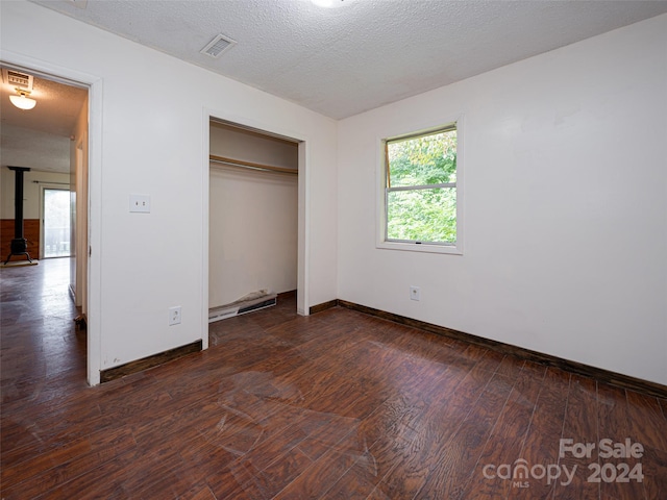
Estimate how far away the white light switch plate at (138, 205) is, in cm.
222.7
